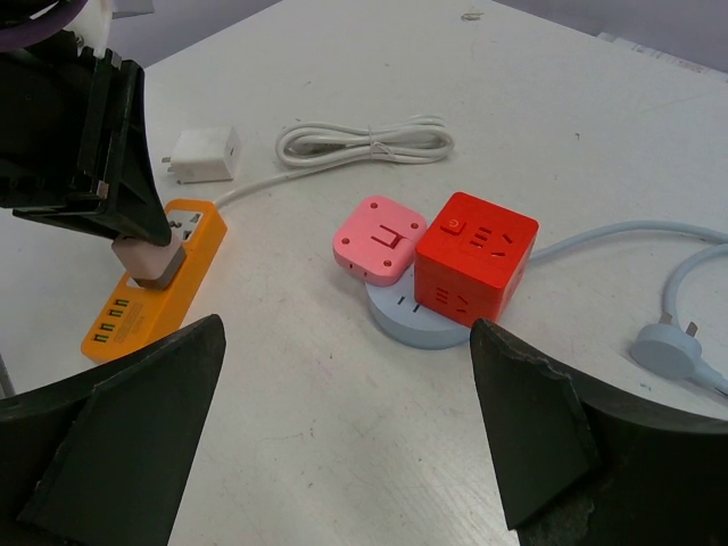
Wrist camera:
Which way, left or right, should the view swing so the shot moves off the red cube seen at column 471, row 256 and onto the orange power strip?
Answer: left
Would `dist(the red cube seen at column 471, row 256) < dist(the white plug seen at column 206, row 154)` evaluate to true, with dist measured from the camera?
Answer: yes
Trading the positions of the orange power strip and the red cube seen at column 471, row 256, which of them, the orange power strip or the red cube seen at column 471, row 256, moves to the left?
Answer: the red cube
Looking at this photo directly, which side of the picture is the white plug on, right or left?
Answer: left
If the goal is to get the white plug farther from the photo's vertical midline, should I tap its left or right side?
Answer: right
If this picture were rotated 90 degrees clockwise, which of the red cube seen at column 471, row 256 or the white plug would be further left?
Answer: the red cube
